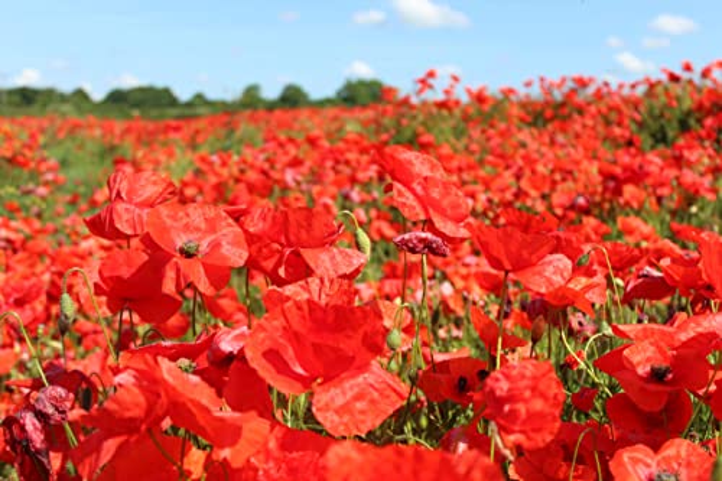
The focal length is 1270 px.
Determine whether the curved stem at column 94, row 305 or the red poppy flower at column 159, row 403 is closer to the camera. The red poppy flower
What length does the red poppy flower at column 159, row 403 have? 7.6 centimetres
